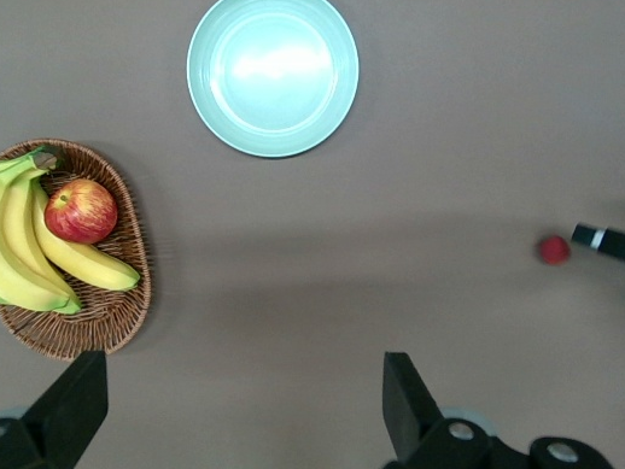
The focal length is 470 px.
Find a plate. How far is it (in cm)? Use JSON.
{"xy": [270, 56], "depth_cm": 55.1}
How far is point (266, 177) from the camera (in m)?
0.573
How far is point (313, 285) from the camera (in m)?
0.586
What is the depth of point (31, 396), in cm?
62.2
